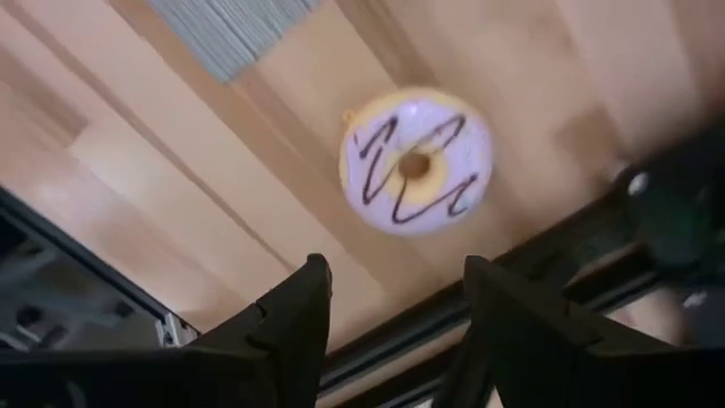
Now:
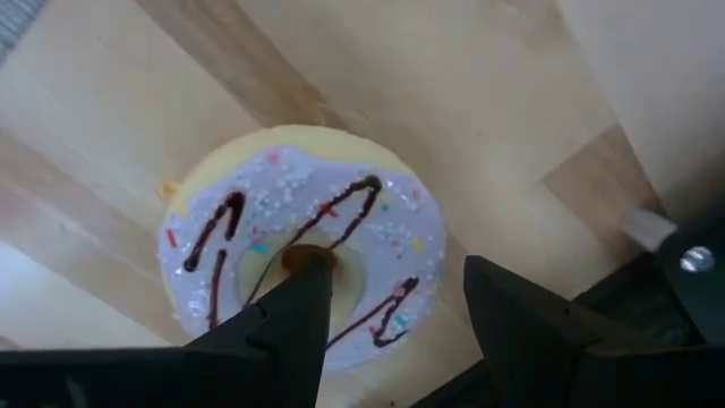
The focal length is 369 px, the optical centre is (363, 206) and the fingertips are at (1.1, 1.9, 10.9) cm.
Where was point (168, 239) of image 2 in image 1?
[353, 140]
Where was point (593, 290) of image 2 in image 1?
[576, 212]
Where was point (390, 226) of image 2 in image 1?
[467, 143]
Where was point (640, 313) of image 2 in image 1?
[602, 225]
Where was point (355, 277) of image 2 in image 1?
[443, 170]
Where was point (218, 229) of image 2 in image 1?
[380, 137]
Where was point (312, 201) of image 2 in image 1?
[431, 125]
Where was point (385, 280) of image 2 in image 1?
[460, 173]
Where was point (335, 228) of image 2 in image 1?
[439, 141]
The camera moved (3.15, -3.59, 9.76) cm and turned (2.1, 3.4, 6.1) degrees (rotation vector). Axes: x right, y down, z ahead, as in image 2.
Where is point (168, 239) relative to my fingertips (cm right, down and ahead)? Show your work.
Same point in image 1: (353, 140)
Lens distortion: small
Without the rotation = (353, 140) rotated by (-2.1, -3.4, -6.1) degrees = (325, 156)
Shift in x = 325 - 168 = 157 px
Pixels from centre = 325 - 363 = -38 px
Depth = (focal length * move right - pixels from centre * move ahead) / shift = (369 * 3.15 - (-38) * 9.76) / 157 = (1162.35 - (-370.88)) / 157 = 1533.23 / 157 = 9.8 cm
Right of the camera = (x - centre x) * depth / focal length = (168 - 363) * 9.8 / 369 = -5.2 cm
Down from the camera = (y - centre y) * depth / focal length = (239 - 206) * 9.8 / 369 = 0.9 cm
Offset = (right, down, depth) - fingertips = (-5.2, 0.9, 9.8) - (1.1, 1.9, 10.9) = (-6.3, -1.0, -1.1) cm
If I closed now, would that point be between the fingertips? no
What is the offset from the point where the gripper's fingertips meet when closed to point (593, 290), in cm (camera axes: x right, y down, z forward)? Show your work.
Same point in image 1: (576, 212)
Lens distortion: small
Without the rotation = (576, 212) rotated by (-2.1, -3.4, -6.1) degrees = (548, 204)
Shift in y = 204 - 290 = -86 px
Pixels from centre = 204 - 206 = -2 px
Depth = (focal length * move down - pixels from centre * move ahead) / shift = (369 * (-3.59) - (-2) * 9.76) / (-86) = (-1324.71 - (-19.52)) / (-86) = -1305.19 / (-86) = 15.2 cm
Right of the camera = (x - centre x) * depth / focal length = (593 - 363) * 15.2 / 369 = 9.5 cm
Down from the camera = (y - centre y) * depth / focal length = (290 - 206) * 15.2 / 369 = 3.5 cm
Offset = (right, down, depth) - fingertips = (9.5, 3.5, 15.2) - (1.1, 1.9, 10.9) = (8.4, 1.6, 4.3) cm
If I closed now, would that point be between the fingertips? no
